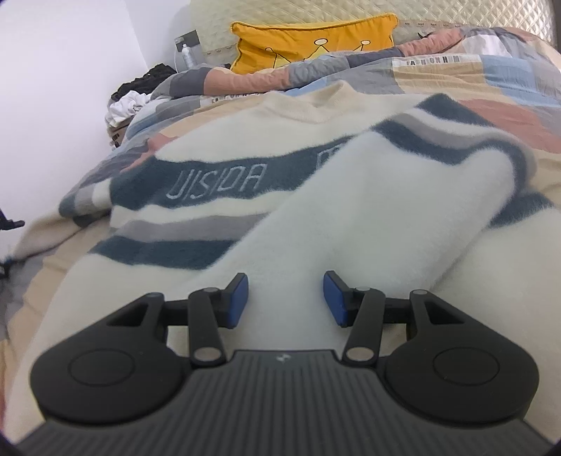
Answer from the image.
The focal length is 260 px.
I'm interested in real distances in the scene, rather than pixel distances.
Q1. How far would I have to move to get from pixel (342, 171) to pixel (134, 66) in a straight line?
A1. 1.518m

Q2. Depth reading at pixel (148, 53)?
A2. 1.135m

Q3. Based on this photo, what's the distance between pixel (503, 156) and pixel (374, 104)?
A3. 0.275m

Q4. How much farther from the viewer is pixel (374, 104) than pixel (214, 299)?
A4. 0.279m

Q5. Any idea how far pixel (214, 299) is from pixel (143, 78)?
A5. 1.399m

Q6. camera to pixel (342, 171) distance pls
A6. 0.204m

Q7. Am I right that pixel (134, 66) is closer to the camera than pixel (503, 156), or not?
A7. No

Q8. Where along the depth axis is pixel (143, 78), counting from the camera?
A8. 1.046m

